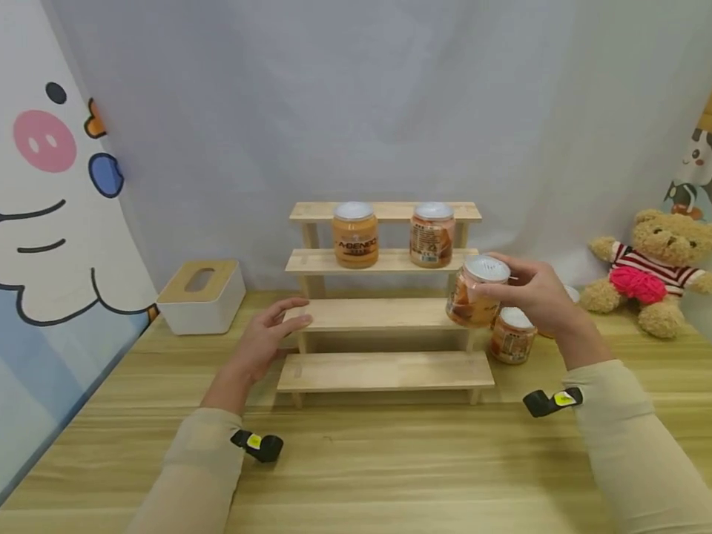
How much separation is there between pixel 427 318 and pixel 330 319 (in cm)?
13.9

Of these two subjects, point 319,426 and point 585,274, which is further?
point 585,274

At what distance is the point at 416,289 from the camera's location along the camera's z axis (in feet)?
2.530

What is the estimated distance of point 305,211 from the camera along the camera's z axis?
0.613 meters

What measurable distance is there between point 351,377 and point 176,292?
1.154ft

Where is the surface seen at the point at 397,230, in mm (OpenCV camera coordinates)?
(85, -83, 760)

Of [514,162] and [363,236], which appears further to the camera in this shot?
[514,162]

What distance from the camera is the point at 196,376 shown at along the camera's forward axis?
0.625 m

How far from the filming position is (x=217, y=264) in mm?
744

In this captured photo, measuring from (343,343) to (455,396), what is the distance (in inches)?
7.93

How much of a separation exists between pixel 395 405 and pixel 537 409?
0.211 m

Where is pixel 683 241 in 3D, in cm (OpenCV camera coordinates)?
(57.8, -5.0, 60.5)

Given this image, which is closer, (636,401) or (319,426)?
(636,401)

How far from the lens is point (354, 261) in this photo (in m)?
0.546

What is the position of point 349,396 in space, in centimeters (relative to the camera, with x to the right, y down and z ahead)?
(-0.9, 21.2, 56.2)

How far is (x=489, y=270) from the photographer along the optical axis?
0.455 m

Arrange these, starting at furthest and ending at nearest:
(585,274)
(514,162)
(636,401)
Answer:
(585,274), (514,162), (636,401)

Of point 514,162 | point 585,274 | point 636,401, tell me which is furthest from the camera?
point 585,274

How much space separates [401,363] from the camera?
0.550 m

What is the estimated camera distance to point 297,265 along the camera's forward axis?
58.1 cm

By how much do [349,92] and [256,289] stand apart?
1.481ft

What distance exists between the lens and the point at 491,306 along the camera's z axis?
452mm

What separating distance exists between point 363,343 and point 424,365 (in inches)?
5.06
